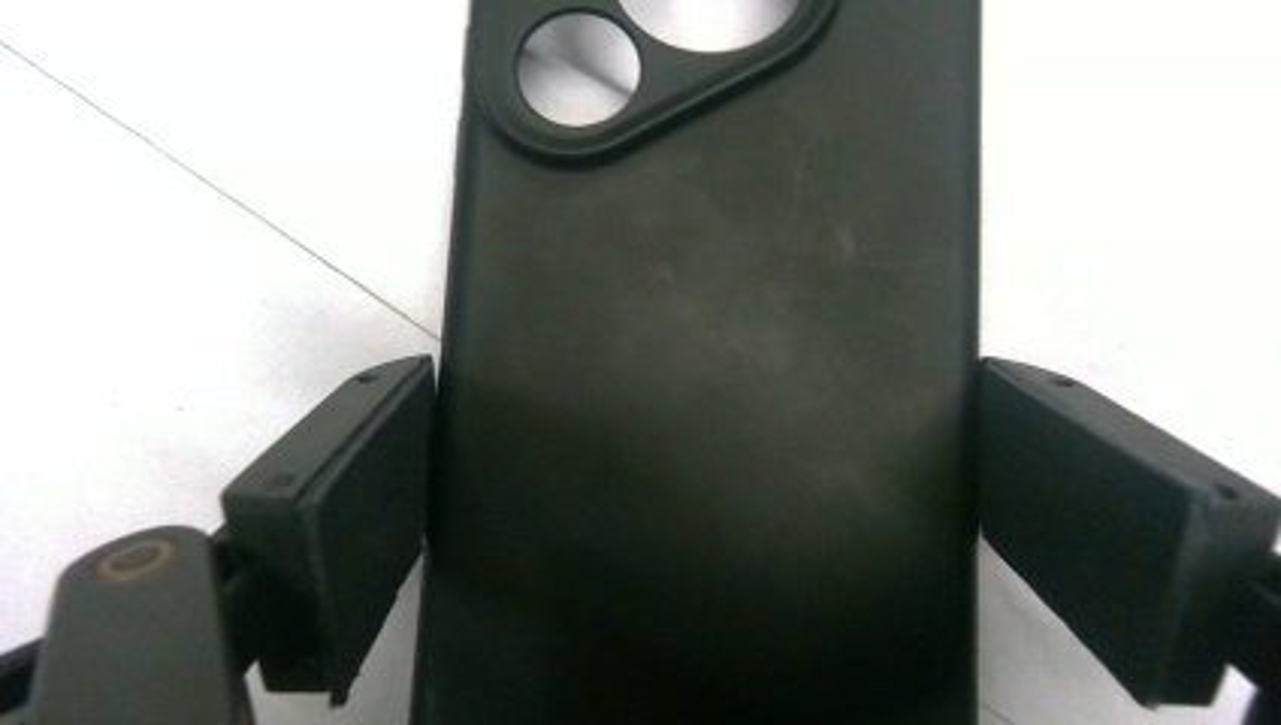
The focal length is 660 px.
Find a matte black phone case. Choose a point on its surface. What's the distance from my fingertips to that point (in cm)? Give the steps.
Where the fingertips would meet: at (691, 400), depth: about 11.2 cm
Matte black phone case: at (699, 536), depth: about 8.4 cm
Ahead = object depth - fingertip depth = 8.4 - 11.2 = -2.8 cm
Right of the fingertips: about -0.1 cm
Down from the fingertips: about 1.6 cm
Straight-line distance = sqrt(ahead^2 + right^2 + down^2) = sqrt((-2.8)^2 + (-0.1)^2 + 1.6^2) = 3.2 cm
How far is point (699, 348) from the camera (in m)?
0.085
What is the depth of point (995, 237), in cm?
10.2
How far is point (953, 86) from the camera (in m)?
0.088
